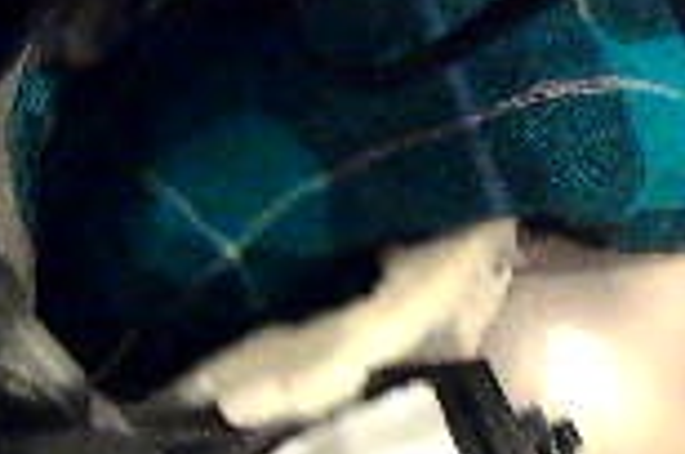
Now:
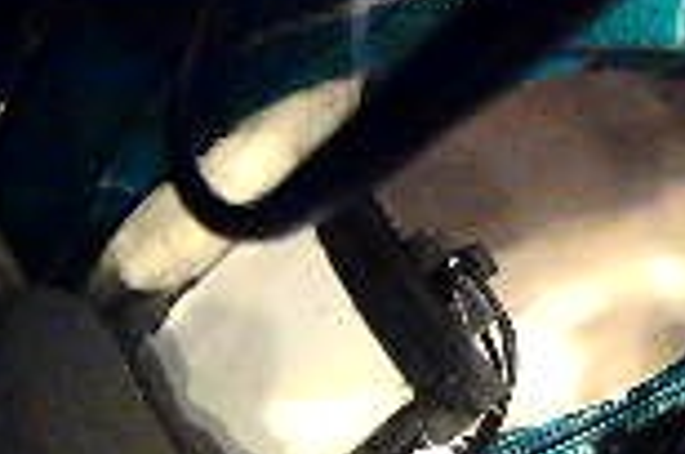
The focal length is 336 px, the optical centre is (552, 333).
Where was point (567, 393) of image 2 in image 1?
out of view
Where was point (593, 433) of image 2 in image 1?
out of view
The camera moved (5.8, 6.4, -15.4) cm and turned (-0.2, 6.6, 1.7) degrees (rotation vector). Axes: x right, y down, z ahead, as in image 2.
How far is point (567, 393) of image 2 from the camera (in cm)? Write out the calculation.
In image 1: out of view, so can't triangulate
Estimated depth ≈ 30.8 cm
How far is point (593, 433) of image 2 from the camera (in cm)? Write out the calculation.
In image 1: out of view, so can't triangulate
Estimated depth ≈ 42.5 cm
